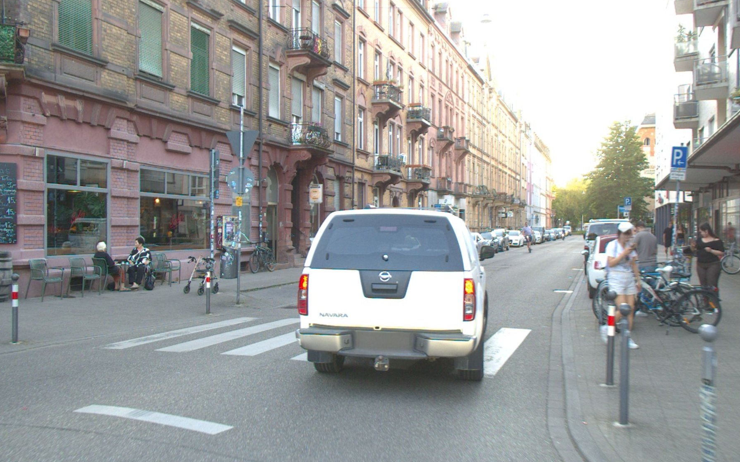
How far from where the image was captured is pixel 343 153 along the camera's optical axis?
3194cm

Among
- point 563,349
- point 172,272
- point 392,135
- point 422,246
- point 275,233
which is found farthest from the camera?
point 392,135

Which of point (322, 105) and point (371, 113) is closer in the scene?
point (322, 105)

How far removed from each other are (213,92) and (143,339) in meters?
13.0

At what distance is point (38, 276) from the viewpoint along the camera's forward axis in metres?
14.4

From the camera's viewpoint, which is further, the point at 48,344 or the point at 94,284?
the point at 94,284

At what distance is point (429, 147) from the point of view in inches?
1852

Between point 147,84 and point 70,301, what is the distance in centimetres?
656

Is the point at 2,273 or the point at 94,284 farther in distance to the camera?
the point at 94,284

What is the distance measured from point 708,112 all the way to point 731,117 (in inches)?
625

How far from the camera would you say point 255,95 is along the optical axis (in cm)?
2387

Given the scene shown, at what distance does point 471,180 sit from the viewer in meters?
61.8

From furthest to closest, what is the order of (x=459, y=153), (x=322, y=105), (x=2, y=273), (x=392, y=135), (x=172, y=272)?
(x=459, y=153), (x=392, y=135), (x=322, y=105), (x=172, y=272), (x=2, y=273)

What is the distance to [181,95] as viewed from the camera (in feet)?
64.7

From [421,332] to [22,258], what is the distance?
11245 mm

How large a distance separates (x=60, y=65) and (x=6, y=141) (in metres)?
2.10

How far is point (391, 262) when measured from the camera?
627 cm

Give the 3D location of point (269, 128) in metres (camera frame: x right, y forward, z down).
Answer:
(-3.66, 24.50, -3.57)

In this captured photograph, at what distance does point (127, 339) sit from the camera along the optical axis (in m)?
9.75

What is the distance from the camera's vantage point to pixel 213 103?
2122 centimetres

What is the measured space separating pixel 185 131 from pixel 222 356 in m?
12.8

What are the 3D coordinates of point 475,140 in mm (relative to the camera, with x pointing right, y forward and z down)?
(10123, 63813, -8265)

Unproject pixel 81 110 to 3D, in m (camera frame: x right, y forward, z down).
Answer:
(-6.71, 15.76, -2.69)
